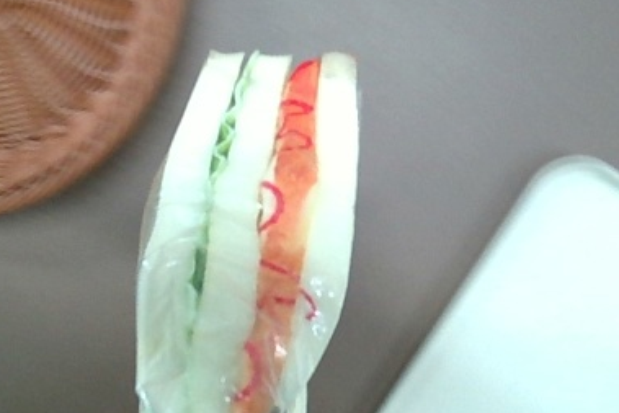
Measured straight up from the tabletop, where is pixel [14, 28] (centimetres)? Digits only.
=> 1.5
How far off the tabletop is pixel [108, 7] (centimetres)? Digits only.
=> 1.6
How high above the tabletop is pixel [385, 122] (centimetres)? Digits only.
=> 0.0
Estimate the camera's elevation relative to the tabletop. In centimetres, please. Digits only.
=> 41.2
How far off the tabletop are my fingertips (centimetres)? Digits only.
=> 26.0
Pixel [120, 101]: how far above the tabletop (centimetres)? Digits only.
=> 5.1
